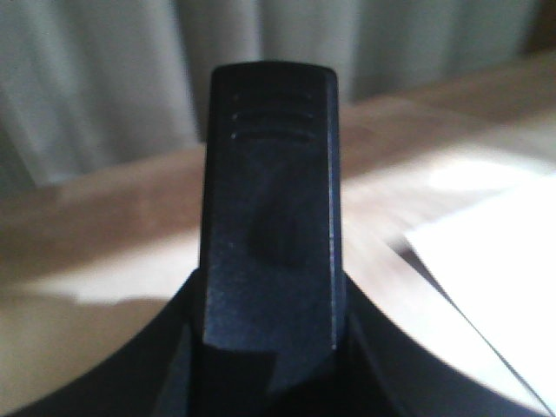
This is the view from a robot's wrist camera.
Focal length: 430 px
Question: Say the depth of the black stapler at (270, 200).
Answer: 8.9 centimetres.

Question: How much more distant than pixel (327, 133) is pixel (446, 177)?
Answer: 24.1 centimetres.

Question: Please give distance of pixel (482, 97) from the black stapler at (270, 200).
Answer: 40.6 centimetres.

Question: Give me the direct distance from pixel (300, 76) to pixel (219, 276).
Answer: 4.9 centimetres.

